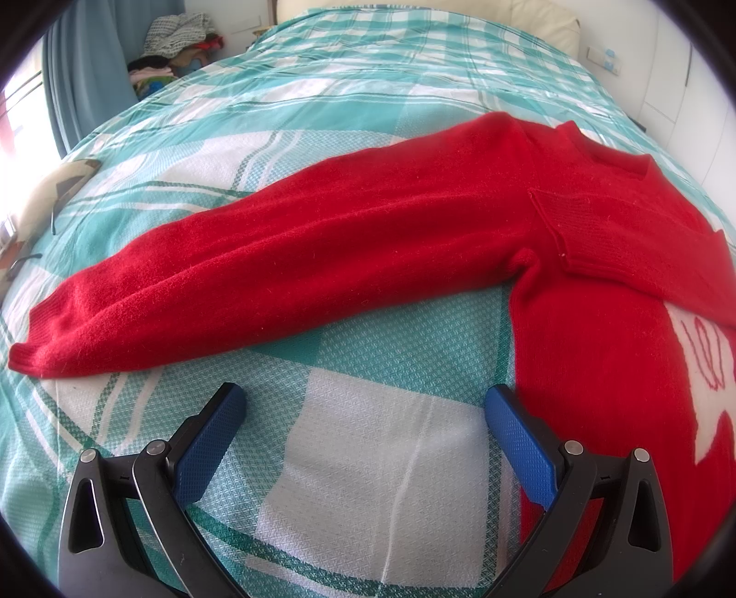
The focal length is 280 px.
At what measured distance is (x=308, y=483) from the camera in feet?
0.256

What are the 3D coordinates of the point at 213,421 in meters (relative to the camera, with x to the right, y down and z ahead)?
(-0.047, 0.036, 0.073)

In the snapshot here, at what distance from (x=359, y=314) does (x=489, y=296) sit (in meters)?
0.055

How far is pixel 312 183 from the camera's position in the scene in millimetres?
147

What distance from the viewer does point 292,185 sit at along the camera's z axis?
0.484ft

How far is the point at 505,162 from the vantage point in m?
0.156

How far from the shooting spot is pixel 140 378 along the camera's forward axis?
9.6cm

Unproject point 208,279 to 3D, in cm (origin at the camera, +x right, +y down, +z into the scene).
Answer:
(-6.7, -1.1, 10.7)

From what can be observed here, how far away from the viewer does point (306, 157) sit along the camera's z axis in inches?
6.63

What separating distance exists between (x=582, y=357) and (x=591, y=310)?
2.7 centimetres

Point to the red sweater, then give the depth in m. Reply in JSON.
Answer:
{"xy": [414, 239], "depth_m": 0.118}

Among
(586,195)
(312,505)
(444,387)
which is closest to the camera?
(312,505)

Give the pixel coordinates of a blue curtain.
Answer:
[88,69]

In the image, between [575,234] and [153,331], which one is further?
[575,234]

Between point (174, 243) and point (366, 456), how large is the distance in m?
0.138

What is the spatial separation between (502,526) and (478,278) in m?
0.098

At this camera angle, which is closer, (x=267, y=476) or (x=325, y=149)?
(x=267, y=476)

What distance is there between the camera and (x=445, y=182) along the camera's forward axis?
0.474 ft

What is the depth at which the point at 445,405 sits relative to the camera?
91 mm
